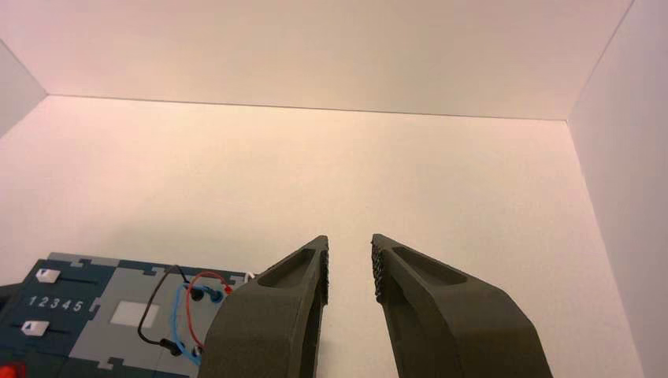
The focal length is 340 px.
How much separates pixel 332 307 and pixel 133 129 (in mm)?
556

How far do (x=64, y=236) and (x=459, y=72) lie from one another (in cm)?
70.6

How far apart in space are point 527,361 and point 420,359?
0.125 ft

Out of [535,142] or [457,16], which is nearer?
[457,16]

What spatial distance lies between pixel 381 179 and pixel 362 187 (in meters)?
0.034

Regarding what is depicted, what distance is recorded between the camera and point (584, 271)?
434 millimetres

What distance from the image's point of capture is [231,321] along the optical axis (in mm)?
72

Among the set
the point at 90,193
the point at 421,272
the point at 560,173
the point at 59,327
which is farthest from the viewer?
the point at 90,193

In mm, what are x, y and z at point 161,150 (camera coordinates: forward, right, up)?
(641, -328, 70)

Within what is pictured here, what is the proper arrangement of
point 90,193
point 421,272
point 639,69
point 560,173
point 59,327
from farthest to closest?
point 90,193
point 560,173
point 639,69
point 59,327
point 421,272

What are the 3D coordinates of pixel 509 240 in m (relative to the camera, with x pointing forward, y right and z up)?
(0.469, 0.249, -0.075)

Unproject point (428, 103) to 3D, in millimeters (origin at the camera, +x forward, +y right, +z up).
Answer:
(623, 178, 156)

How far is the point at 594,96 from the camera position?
1.700 ft

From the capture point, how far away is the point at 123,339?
0.349 meters

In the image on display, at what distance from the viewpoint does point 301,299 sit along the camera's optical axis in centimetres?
8.1

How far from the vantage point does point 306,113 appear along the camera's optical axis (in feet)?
2.193

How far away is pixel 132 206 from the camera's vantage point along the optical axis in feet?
1.850

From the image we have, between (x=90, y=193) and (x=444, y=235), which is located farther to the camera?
(x=90, y=193)

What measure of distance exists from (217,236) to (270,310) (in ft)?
1.542

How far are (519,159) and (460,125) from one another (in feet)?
0.385

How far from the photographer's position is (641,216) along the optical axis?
0.408m

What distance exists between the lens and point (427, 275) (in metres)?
0.096
